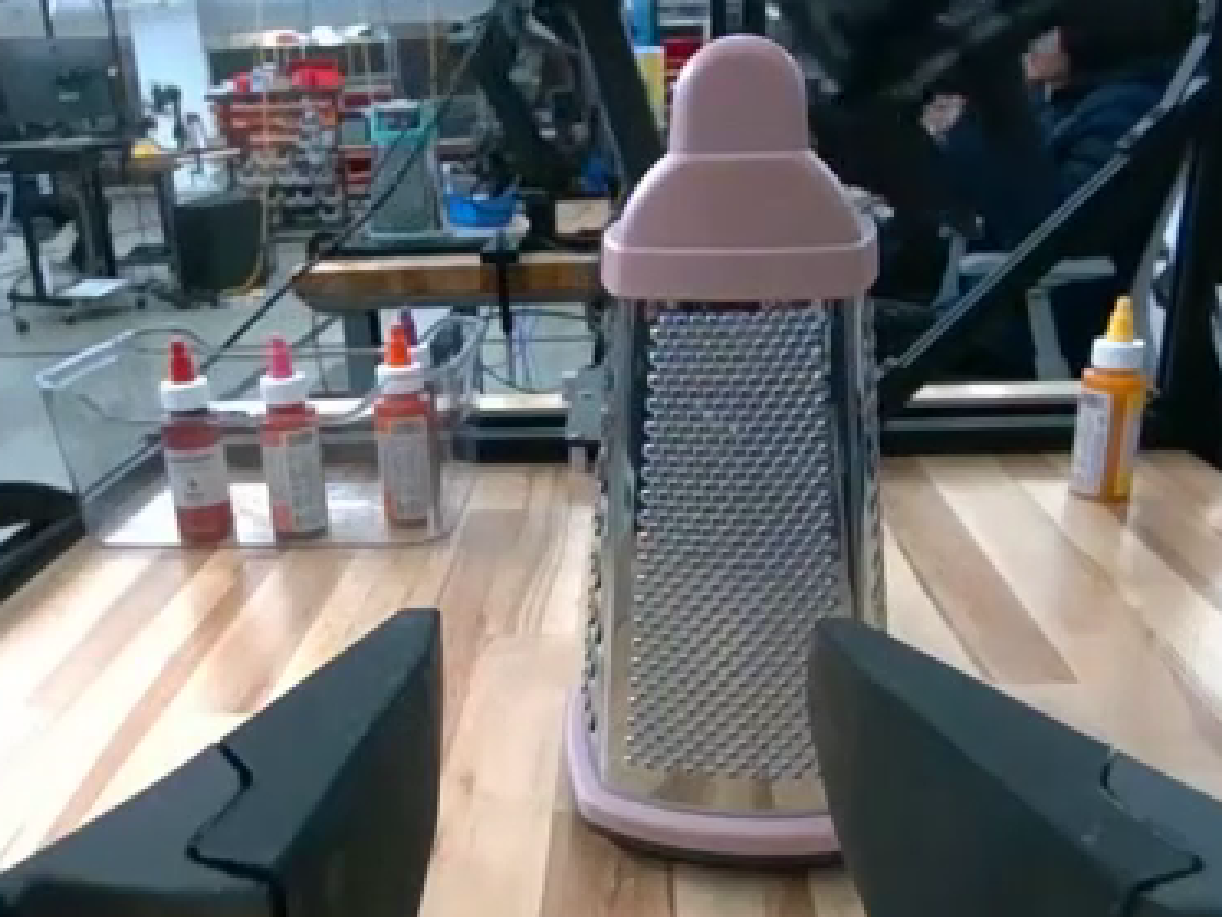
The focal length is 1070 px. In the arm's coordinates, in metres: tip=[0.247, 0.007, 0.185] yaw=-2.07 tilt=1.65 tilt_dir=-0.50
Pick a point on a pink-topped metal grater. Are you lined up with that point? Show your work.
Pink-topped metal grater: at (734, 488)
Where the gripper would land, going straight down: below the image
Offset right in the image: about 0.047 m
Offset up in the image: about 0.211 m
Image right, in the arm's axes = (cos(yaw), sin(yaw)) = (cos(-2.07), sin(-2.07)) = (-0.479, -0.878)
Image up, in the arm's axes = (-sin(yaw), cos(yaw)) = (0.878, -0.479)
Move = offset right * image right + offset up * image up = 0.047 * (-0.479, -0.878) + 0.211 * (0.878, -0.479) = (0.163, -0.142) m
New position = tip + move = (0.247, 0.007) + (0.163, -0.142) = (0.410, -0.135) m
Distance to move = sqrt(0.163^2 + (-0.142)^2) = 0.216 m
Lined up (within 0.02 m)? 0.216 >= 0.02, so no
